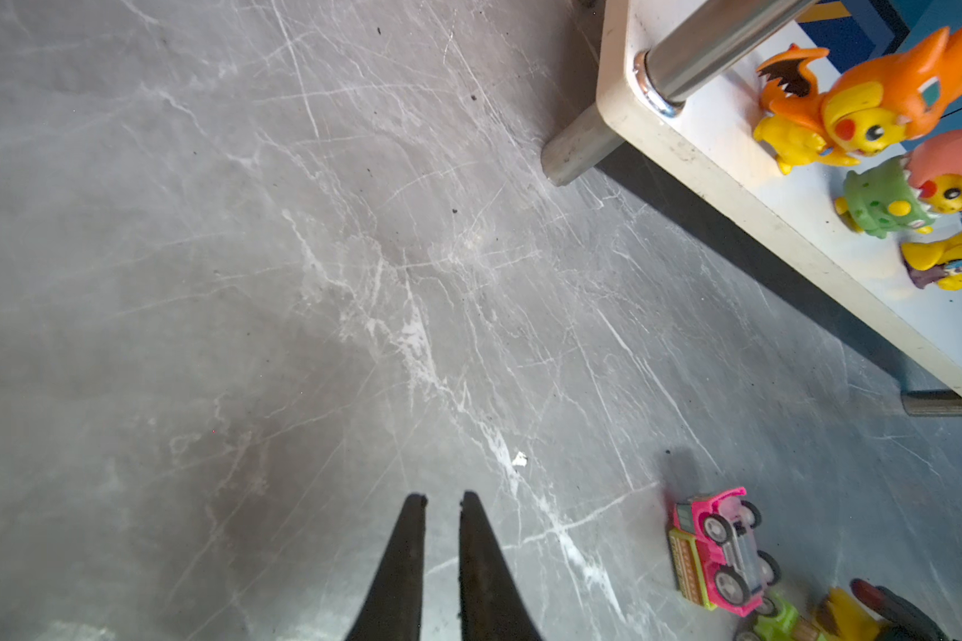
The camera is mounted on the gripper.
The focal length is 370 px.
* **three-part end effector move to the pink car at (x=741, y=569) (centimeters):** right by 13 / down by 9 / forward by 4
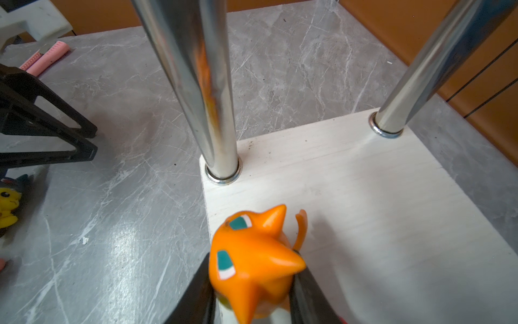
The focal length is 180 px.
* **three-part end effector move to the chrome post at (x=464, y=30) (centimeters):** right by 13 / up by 10 / forward by 6
